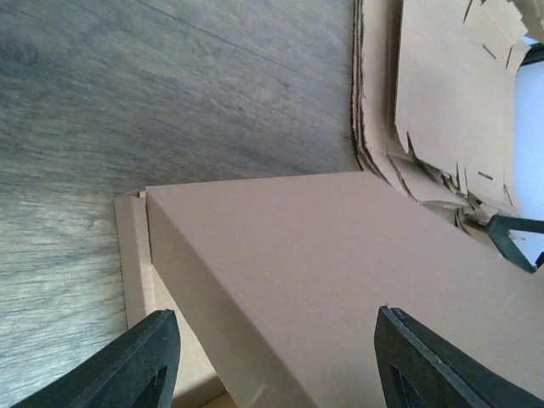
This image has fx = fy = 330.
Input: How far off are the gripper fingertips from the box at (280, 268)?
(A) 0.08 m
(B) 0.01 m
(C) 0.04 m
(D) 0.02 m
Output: C
